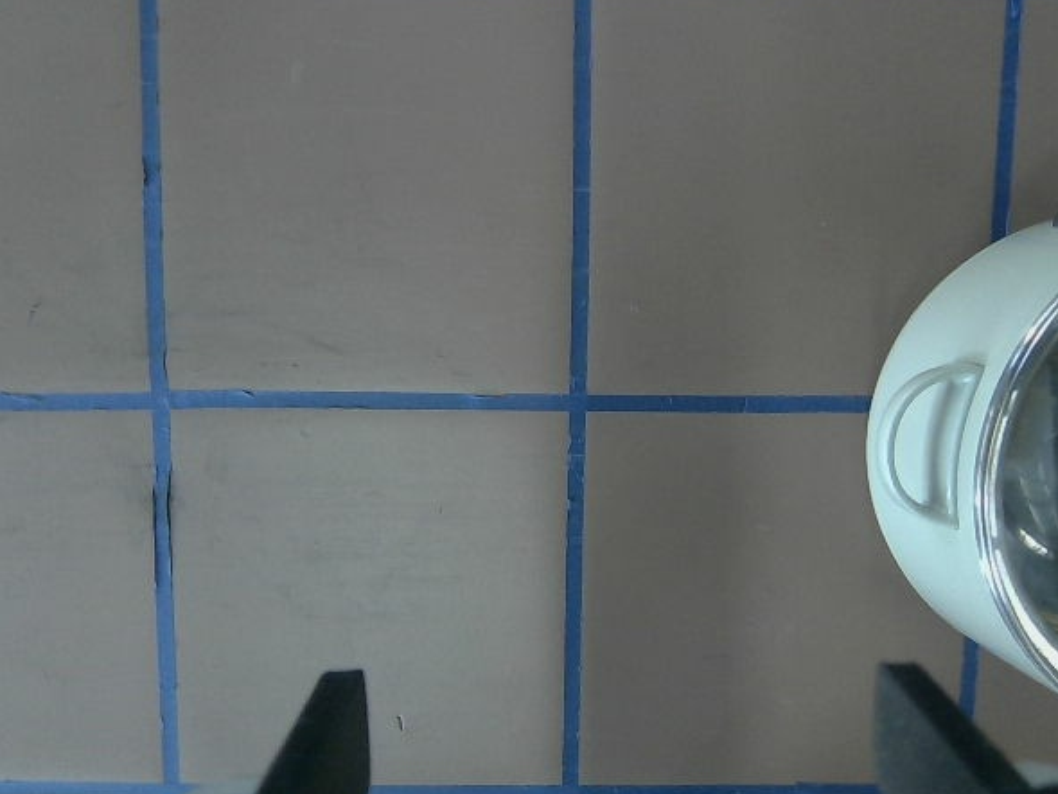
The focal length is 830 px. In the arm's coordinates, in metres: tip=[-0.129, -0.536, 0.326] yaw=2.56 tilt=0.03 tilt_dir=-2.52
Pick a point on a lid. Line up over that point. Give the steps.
Lid: pixel (1049, 451)
Where the gripper would land: (565, 441)
Error right in the image: about 0.264 m
Error up in the image: about -0.003 m
Image right, in the arm's axes = (cos(yaw), sin(yaw)) = (cos(2.56), sin(2.56)) = (-0.836, 0.549)
Image up, in the arm's axes = (-sin(yaw), cos(yaw)) = (-0.549, -0.836)
Move = error right * image right + error up * image up = 0.264 * (-0.836, 0.549) + (-0.003) * (-0.549, -0.836) = (-0.219, 0.147) m
New position = tip + move = (-0.129, -0.536) + (-0.219, 0.147) = (-0.348, -0.389) m
Distance to move = sqrt((-0.219)^2 + 0.147^2) = 0.264 m
Lined up already (within 0.02 m)? 0.264 >= 0.02, so no
